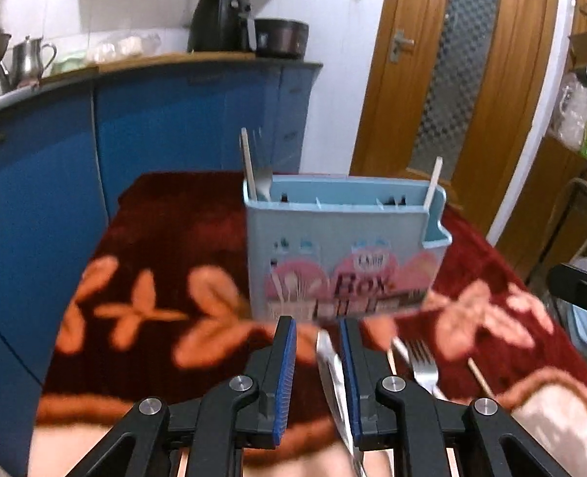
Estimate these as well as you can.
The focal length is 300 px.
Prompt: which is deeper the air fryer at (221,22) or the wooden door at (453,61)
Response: Given the air fryer at (221,22) and the wooden door at (453,61), the farther one from the lens is the wooden door.

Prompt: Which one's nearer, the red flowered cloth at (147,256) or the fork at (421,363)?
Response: Between the red flowered cloth at (147,256) and the fork at (421,363), the one more in the foreground is the fork.

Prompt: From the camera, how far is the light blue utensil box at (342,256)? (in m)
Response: Along the camera's viewing axis, the light blue utensil box at (342,256) is 0.233 meters out.

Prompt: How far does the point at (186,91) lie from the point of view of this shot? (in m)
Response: In this image, the depth of the point at (186,91) is roughly 0.704 meters.

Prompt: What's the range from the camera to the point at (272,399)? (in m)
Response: The point at (272,399) sits 0.072 meters from the camera.

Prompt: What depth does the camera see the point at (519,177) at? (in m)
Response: In this image, the depth of the point at (519,177) is roughly 1.195 meters.

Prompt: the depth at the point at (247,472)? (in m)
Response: By my estimate, the point at (247,472) is 0.151 meters from the camera.

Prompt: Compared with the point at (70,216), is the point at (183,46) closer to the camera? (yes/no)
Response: No.

